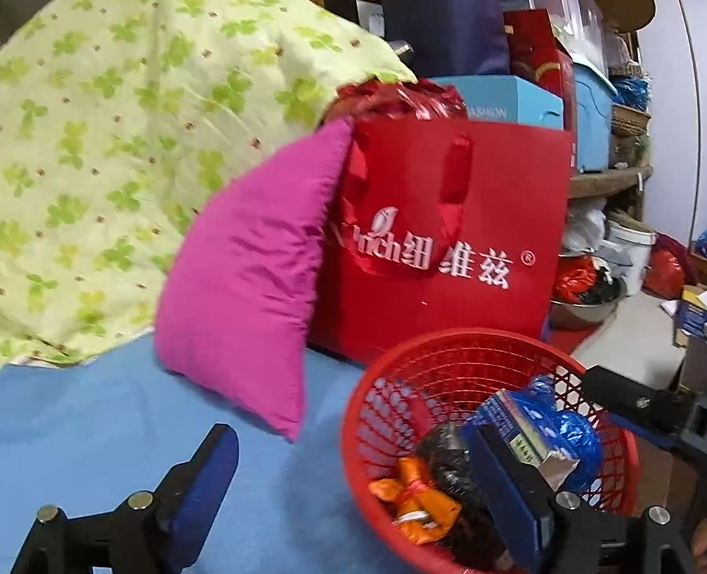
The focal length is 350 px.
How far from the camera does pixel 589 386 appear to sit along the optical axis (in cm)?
13.7

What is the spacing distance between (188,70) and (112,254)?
0.509m

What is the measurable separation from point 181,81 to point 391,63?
0.460 metres

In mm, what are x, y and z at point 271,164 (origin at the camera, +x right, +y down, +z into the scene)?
(-106, -164, 437)

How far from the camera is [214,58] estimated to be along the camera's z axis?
1.961 ft

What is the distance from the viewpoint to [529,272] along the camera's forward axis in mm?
316

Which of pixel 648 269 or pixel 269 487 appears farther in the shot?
pixel 648 269

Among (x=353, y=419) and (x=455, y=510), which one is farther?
(x=353, y=419)

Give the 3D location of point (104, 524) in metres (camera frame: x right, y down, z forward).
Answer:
(-0.061, 0.055, 0.054)

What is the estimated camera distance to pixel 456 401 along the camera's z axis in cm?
34.1

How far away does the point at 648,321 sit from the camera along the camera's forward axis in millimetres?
1164

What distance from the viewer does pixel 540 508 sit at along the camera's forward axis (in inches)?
2.43

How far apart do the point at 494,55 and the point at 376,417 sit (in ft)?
2.424

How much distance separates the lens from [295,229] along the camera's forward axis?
0.385 metres

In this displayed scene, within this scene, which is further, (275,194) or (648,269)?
(648,269)

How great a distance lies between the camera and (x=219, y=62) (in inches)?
23.56

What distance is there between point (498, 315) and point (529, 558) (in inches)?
12.16

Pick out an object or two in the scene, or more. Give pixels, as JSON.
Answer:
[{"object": "red mesh basket", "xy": [381, 401]}]
